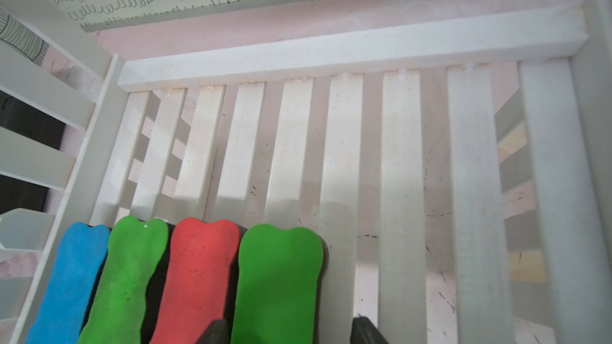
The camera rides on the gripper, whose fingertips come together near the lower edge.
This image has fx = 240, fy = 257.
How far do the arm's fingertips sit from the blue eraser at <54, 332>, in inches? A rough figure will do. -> 5 inches
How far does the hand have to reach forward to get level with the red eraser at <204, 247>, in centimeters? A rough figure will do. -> 3 centimeters
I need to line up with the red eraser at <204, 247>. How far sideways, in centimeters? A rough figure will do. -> 4 centimeters left
